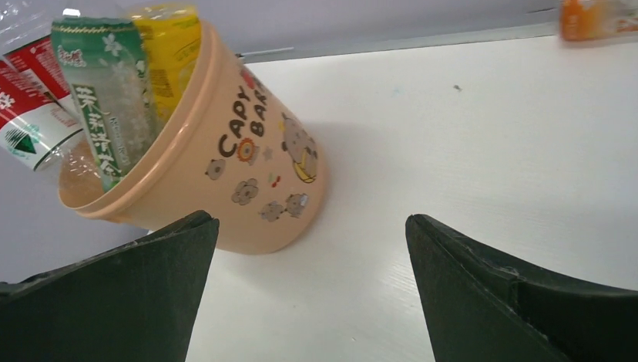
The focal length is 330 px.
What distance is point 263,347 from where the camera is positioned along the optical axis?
419 mm

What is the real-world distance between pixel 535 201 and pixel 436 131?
0.448 feet

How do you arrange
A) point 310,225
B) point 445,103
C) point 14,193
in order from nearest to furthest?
point 445,103
point 310,225
point 14,193

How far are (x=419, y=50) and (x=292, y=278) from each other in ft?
1.205

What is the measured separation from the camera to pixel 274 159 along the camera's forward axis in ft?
1.172

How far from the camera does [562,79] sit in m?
0.355

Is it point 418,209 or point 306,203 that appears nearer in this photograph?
point 418,209

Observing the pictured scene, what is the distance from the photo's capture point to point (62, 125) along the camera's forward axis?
0.317m

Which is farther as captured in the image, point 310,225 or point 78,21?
point 310,225

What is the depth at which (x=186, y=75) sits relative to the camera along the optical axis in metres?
0.312

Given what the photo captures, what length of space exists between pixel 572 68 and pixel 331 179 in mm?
304

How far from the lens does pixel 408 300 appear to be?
13.75 inches

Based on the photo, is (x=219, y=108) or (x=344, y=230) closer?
(x=219, y=108)

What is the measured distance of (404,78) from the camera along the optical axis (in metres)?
0.472

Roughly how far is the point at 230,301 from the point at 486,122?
412mm

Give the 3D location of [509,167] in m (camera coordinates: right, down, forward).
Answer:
(0.200, -0.015, 0.349)

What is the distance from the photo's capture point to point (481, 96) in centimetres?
39.7

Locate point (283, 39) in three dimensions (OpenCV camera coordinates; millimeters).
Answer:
(-69, -277, 648)

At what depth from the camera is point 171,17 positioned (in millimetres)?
295

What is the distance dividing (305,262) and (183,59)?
0.911ft

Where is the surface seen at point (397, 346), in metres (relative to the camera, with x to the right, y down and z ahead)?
(0.079, 0.167, 0.337)

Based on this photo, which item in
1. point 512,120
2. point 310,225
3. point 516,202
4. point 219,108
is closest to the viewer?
point 219,108
